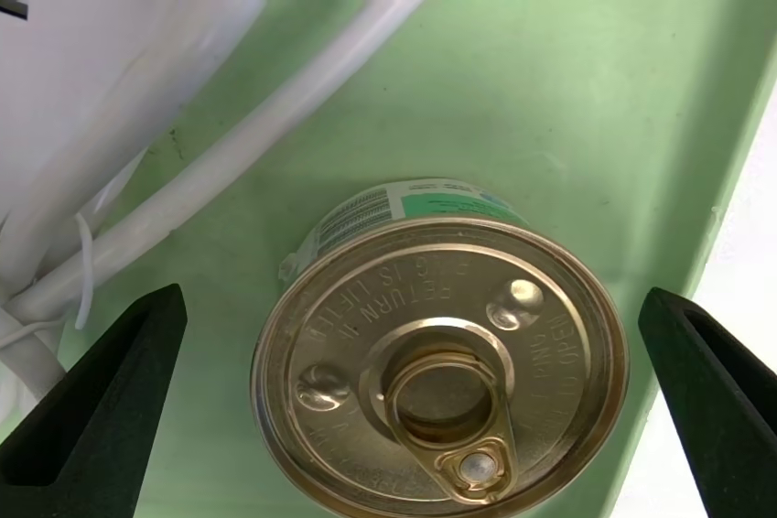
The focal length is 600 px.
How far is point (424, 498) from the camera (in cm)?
11.4
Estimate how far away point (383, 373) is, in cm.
9.9
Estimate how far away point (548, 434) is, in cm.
10.7
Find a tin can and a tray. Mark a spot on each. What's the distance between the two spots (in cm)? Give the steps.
Tin can: pixel (441, 355), depth ~ 9.6 cm
Tray: pixel (576, 103), depth ~ 11.8 cm
Gap in the image plane ~ 5.8 cm
Depth gap = 11.8 - 9.6 = 2.2 cm
Total distance = sqrt(gap in the image plane**2 + depth gap**2) = sqrt(5.8**2 + 2.2**2) = 6.2 cm
